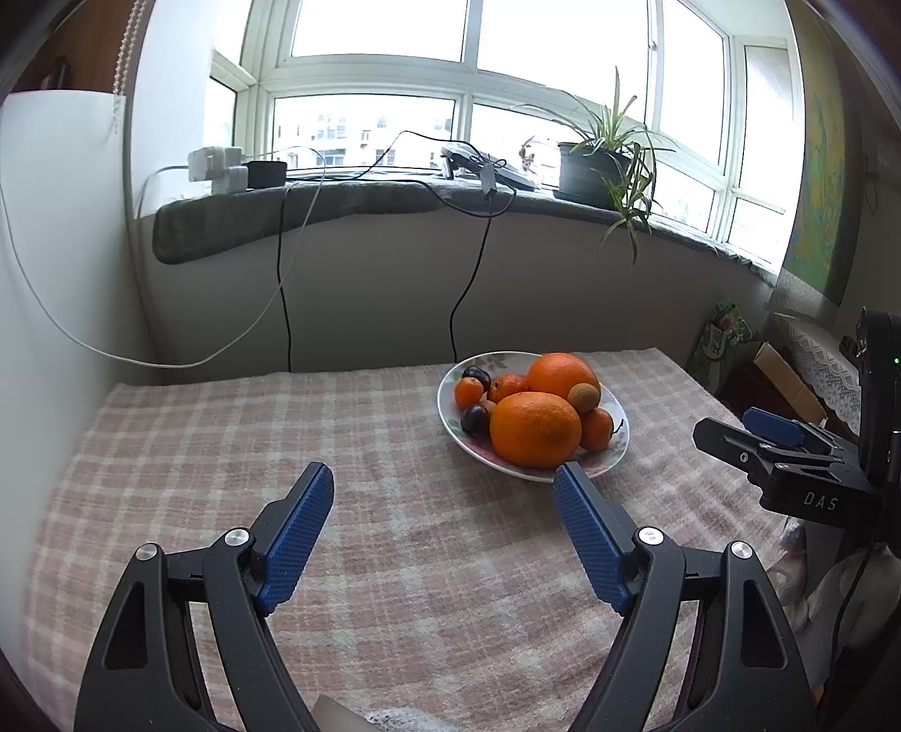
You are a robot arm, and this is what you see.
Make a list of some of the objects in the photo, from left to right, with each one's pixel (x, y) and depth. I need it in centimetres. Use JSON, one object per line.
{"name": "white power adapter", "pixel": [221, 165], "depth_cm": 32.8}
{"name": "large orange fruit", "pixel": [536, 430], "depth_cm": 23.3}
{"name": "large orange fruit", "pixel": [557, 374], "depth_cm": 29.6}
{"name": "white floral plate", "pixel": [594, 464], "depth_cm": 25.6}
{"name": "green potted plant", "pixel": [612, 166], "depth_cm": 45.1}

